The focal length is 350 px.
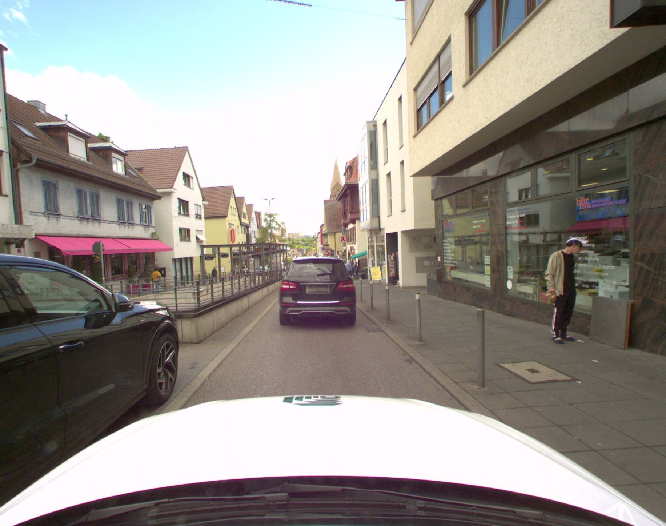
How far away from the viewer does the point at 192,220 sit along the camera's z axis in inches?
1363

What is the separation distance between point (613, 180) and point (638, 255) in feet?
3.85

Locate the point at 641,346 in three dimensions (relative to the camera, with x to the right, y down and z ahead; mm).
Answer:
(4313, 1157, 5312)

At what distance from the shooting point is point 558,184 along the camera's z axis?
1051cm

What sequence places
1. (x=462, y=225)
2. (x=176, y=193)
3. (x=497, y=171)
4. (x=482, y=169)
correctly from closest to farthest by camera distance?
(x=497, y=171), (x=482, y=169), (x=462, y=225), (x=176, y=193)

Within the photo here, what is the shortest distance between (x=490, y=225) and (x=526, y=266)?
57.8 inches

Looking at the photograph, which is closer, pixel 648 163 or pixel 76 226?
pixel 648 163

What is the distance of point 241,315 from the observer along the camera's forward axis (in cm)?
1023

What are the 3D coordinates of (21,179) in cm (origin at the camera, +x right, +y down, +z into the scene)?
(-1351, -357, 1424)

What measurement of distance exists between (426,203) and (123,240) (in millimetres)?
18421

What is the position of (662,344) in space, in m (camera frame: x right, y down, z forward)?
(4.35, 1.07, 5.04)

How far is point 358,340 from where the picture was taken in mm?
7034

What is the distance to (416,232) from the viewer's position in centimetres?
1841

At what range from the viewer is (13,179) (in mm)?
13947

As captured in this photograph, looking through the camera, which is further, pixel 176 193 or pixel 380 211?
pixel 176 193

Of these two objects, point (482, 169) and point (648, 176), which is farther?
point (482, 169)

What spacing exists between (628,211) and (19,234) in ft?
59.7

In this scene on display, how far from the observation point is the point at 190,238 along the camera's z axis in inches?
1336

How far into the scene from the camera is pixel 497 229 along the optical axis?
904 centimetres

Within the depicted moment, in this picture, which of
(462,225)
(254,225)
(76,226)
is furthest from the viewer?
(254,225)

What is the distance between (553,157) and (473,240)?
5798mm

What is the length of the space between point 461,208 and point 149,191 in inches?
872

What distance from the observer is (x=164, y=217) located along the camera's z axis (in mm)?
29537
